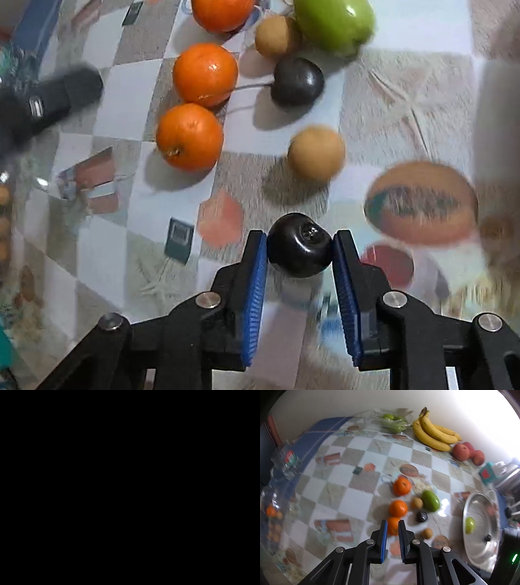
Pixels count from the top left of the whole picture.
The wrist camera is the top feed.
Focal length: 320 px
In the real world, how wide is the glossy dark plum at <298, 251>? 27mm
